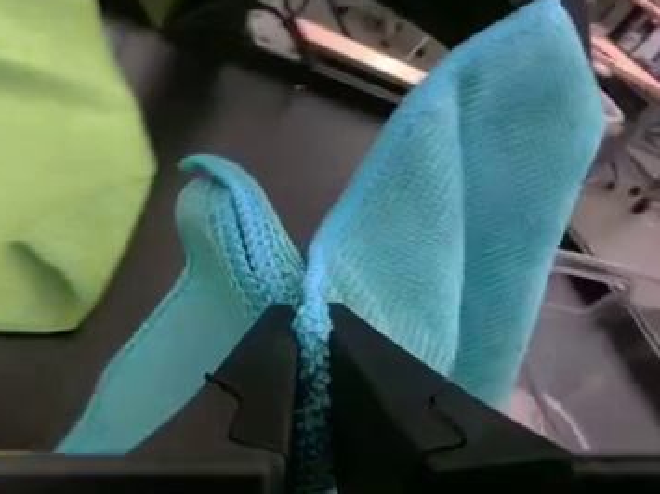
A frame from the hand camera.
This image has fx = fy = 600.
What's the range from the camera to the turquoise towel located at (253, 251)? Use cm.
10.7 cm
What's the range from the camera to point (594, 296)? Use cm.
58.9 cm
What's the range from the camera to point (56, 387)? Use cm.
23.7 cm
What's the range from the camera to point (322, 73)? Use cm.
59.1 cm
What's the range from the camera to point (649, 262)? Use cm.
331.8 cm
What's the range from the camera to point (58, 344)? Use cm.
25.0 cm
